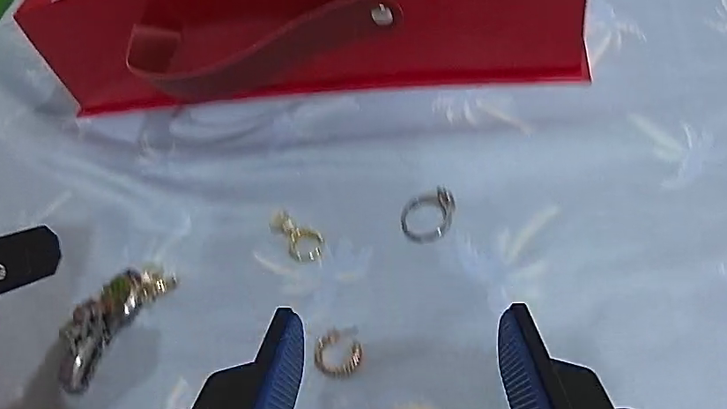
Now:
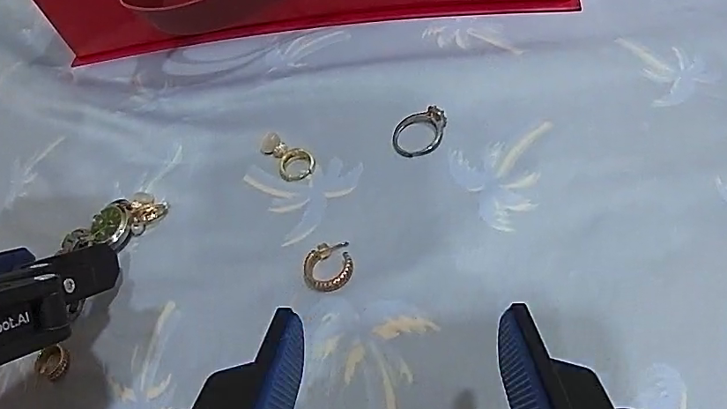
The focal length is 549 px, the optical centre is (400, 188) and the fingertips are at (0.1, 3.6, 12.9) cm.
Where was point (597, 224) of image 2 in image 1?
[602, 312]
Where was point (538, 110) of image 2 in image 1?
[547, 192]
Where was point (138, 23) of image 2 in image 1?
[144, 83]
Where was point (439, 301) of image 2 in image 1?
[446, 390]
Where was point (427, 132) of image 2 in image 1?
[436, 215]
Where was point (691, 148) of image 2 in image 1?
[696, 232]
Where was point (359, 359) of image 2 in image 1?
out of view
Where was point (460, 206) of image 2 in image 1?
[468, 295]
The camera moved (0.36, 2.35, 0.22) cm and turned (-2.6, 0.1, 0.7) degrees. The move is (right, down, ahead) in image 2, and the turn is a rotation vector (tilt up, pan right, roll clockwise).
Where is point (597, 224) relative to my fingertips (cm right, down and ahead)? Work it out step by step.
Match in image 1: (602, 312)
Lens distortion: too large to triangulate
Depth by eye ≈ 18.7 cm
Right of the camera ≈ 7.0 cm
Down from the camera ≈ 1.3 cm
Offset = (right, down, depth) − fingertips = (7.0, 1.3, 18.7) − (0.1, 3.6, 12.9) = (6.9, -2.3, 5.8) cm
Between the fingers? no
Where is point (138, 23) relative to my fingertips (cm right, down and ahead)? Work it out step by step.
Match in image 1: (144, 83)
Lens distortion: too large to triangulate
Depth by eye ≈ 29.5 cm
Right of the camera ≈ -15.9 cm
Down from the camera ≈ -10.0 cm
Offset = (right, down, depth) − fingertips = (-15.9, -10.0, 29.5) − (0.1, 3.6, 12.9) = (-16.0, -13.6, 16.6) cm
Between the fingers? no
